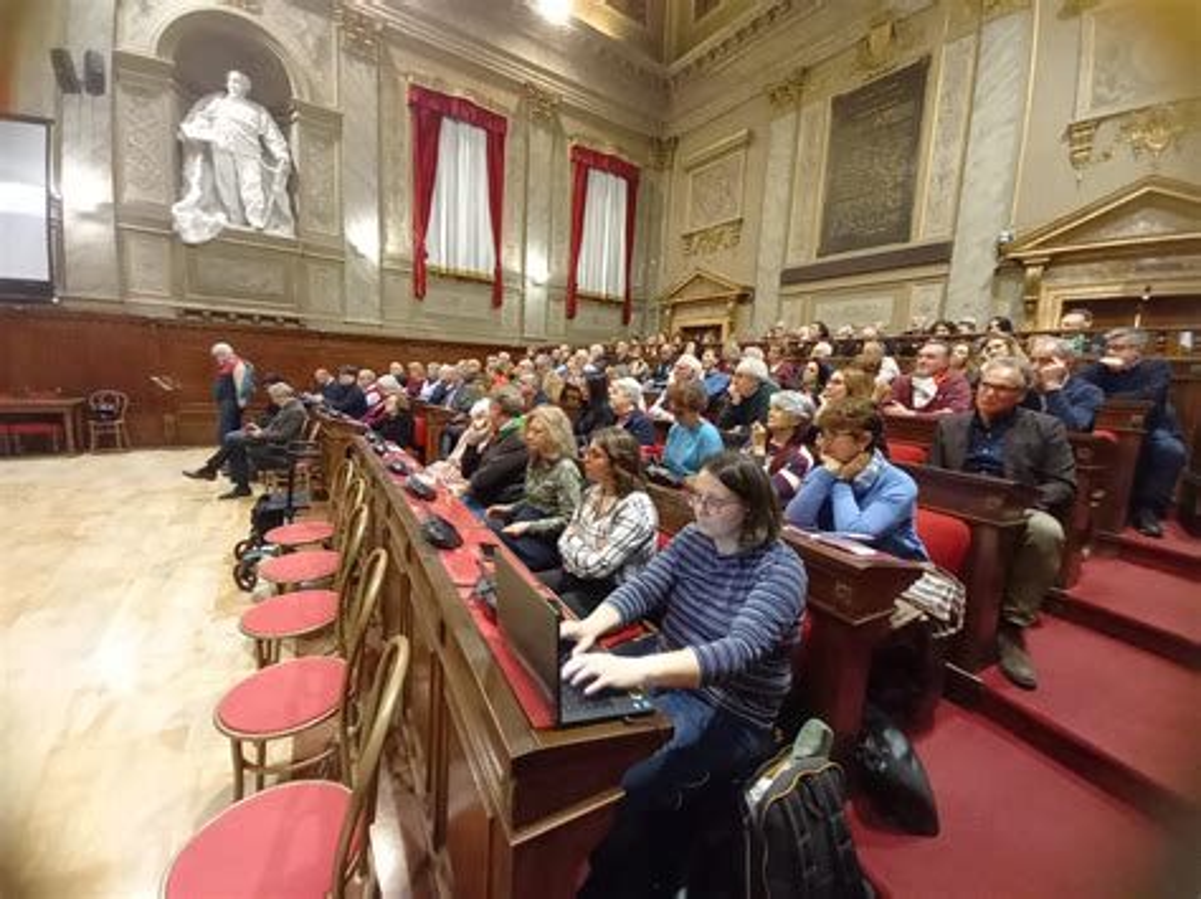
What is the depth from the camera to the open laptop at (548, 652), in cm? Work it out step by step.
Edges: (494, 553), (643, 714)
Actual size across the line of sight: about 36.7 cm
Apparent size = sqrt((643 - 494)^2 + (714 - 553)^2) = 219 px
Focal length: about 530 px
Distance from the camera = focal length * actual size / apparent size = 530 * 36.7 / 219 = 88.8 cm
